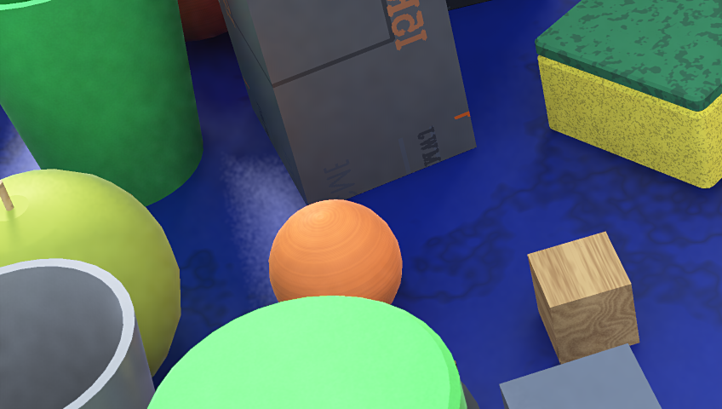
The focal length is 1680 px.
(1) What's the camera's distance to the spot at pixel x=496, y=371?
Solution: The spot at pixel x=496, y=371 sits about 518 mm away.
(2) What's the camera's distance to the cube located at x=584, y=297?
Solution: The cube located at x=584, y=297 sits about 498 mm away.
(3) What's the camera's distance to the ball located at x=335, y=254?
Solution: The ball located at x=335, y=254 sits about 516 mm away.
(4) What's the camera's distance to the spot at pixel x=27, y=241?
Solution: The spot at pixel x=27, y=241 sits about 495 mm away.
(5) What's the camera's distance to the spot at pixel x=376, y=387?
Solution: The spot at pixel x=376, y=387 sits about 362 mm away.
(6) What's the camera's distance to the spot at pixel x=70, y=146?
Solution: The spot at pixel x=70, y=146 sits about 591 mm away.
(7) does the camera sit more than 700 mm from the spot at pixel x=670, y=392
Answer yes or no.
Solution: no
